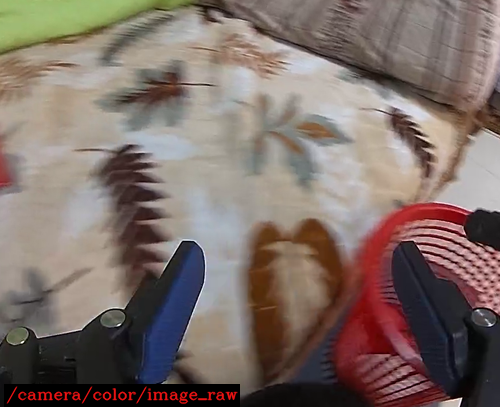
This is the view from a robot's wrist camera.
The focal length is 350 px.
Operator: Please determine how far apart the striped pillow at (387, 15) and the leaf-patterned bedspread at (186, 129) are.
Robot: The estimated distance from the leaf-patterned bedspread at (186, 129) to the striped pillow at (387, 15) is 398 mm.
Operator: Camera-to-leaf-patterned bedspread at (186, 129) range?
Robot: Looking through the camera, the leaf-patterned bedspread at (186, 129) is about 364 mm away.
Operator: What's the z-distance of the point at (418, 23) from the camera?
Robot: From the viewpoint of this photo, the point at (418, 23) is 464 mm away.
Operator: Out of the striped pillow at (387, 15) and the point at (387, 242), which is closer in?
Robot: Depth-wise, of the striped pillow at (387, 15) and the point at (387, 242), the nearer is the point at (387, 242).
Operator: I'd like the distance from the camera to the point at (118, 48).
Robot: The point at (118, 48) lies at roughly 482 mm from the camera.
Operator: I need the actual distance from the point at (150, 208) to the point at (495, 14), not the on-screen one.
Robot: The point at (150, 208) and the point at (495, 14) sit about 582 mm from each other.
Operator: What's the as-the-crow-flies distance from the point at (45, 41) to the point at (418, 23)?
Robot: Measured in 3D, the distance from the point at (45, 41) to the point at (418, 23) is 612 mm.
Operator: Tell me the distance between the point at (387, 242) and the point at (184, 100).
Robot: The distance of the point at (387, 242) from the point at (184, 100) is about 280 mm.
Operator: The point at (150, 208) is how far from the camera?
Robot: The camera depth at the point at (150, 208) is 281 mm.
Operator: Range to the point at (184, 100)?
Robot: In camera coordinates, the point at (184, 100) has a depth of 408 mm.
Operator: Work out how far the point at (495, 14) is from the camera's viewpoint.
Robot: The z-distance from the camera to the point at (495, 14) is 410 mm.
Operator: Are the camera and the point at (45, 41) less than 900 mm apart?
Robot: Yes.
